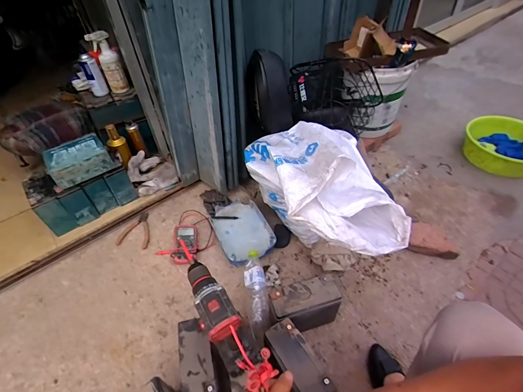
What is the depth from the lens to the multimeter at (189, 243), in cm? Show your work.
Opposite edges: (187, 224), (184, 264)
Physical size across the view ~ 13.7 cm
Apparent size = sqrt((187 - 184)**2 + (264 - 224)**2) = 40 px
Focal length ~ 290 px
Distance = focal length * physical size / apparent size = 290 * 13.7 / 40 = 99.3 cm
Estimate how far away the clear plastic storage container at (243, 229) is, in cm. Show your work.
Opposite edges: (217, 206), (240, 264)
Physical size across the view ~ 22.6 cm
Apparent size = sqrt((240 - 217)**2 + (264 - 206)**2) = 62 px
Distance = focal length * physical size / apparent size = 290 * 22.6 / 62 = 105.7 cm
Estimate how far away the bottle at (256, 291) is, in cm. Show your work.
Opposite edges: (249, 252), (263, 342)
Physical size across the view ~ 27.7 cm
Apparent size = sqrt((263 - 249)**2 + (342 - 252)**2) = 91 px
Distance = focal length * physical size / apparent size = 290 * 27.7 / 91 = 88.3 cm
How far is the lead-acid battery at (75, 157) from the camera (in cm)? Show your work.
Opposite edges: (47, 173), (106, 149)
Physical size across the view ~ 22.1 cm
Apparent size = sqrt((106 - 47)**2 + (173 - 149)**2) = 64 px
Distance = focal length * physical size / apparent size = 290 * 22.1 / 64 = 100.1 cm
